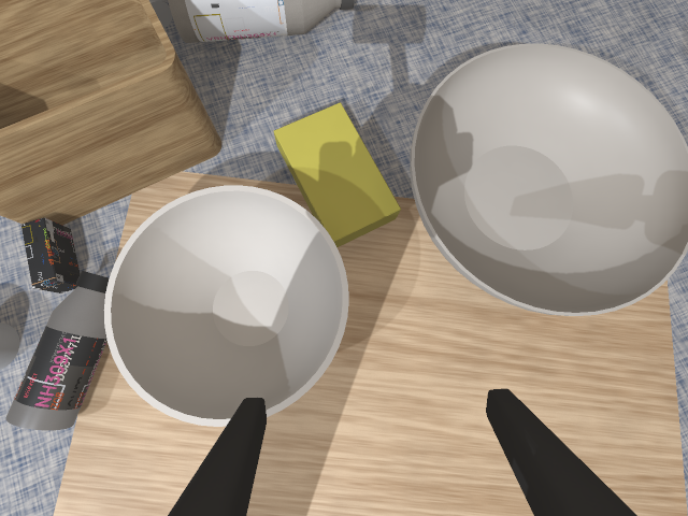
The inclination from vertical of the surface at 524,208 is 90 degrees.
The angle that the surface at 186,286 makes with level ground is 50 degrees.
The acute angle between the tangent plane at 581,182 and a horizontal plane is 24 degrees.
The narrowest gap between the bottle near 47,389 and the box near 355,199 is 178 millimeters.
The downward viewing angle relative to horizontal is 77 degrees.
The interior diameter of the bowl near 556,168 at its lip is 242 millimeters.
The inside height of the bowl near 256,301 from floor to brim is 81 millimeters.
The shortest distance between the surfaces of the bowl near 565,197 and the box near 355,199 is 17 millimeters.
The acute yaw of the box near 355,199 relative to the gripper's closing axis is 65 degrees.
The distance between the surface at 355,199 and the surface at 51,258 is 260 millimeters.
